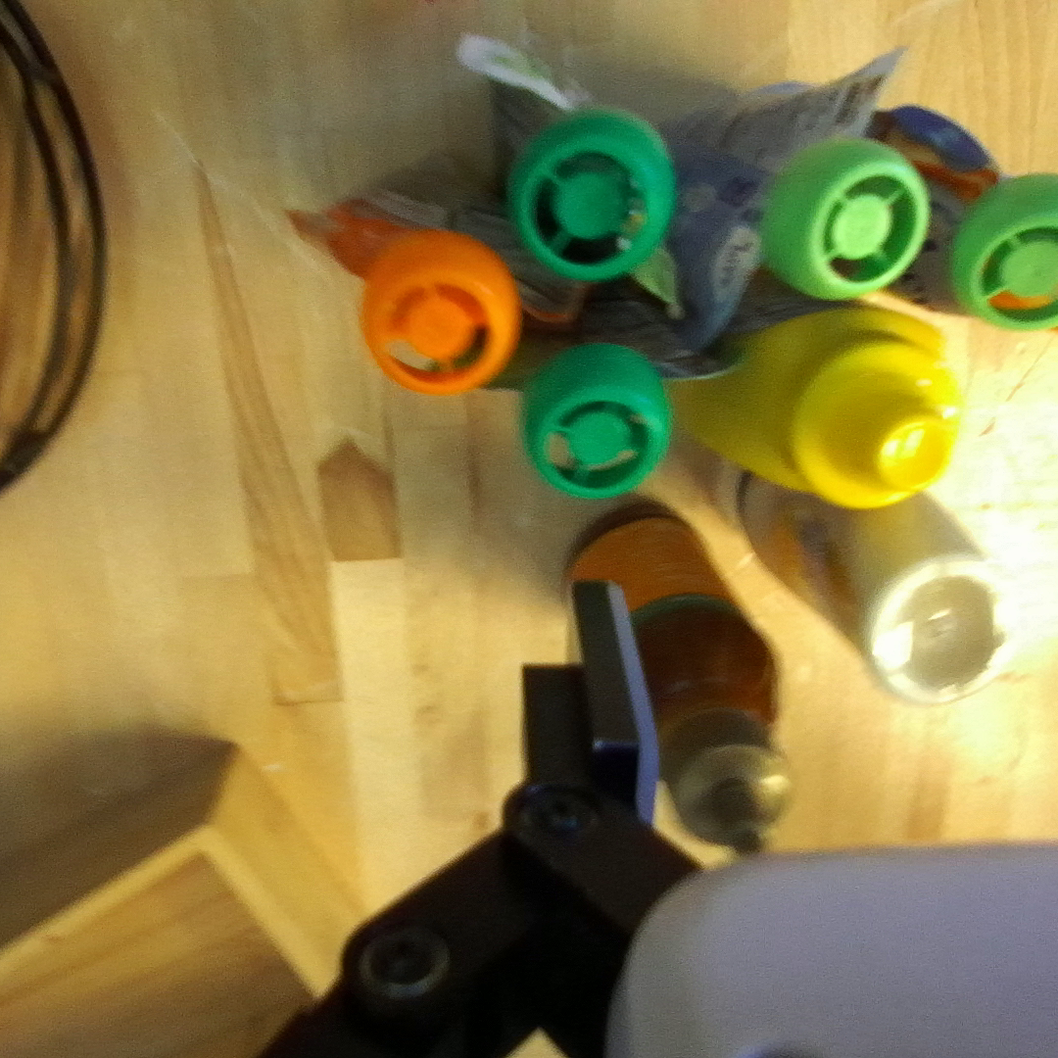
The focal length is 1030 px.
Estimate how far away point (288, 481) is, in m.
0.382
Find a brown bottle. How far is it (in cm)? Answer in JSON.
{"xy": [709, 666], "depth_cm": 28.3}
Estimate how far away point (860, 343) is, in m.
0.237
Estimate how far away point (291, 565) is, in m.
0.394
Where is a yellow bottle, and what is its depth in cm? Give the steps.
Position in the image: (834, 409)
Endpoints: (719, 452), (950, 374)
Size in pixels = √((950 − 719)² + (452 − 374)²) = 244 px
Real size ≈ 5.9 cm
Depth = focal length × real size ÷ size in pixels = 1030 × 5.9 ÷ 244 = 24.9 cm
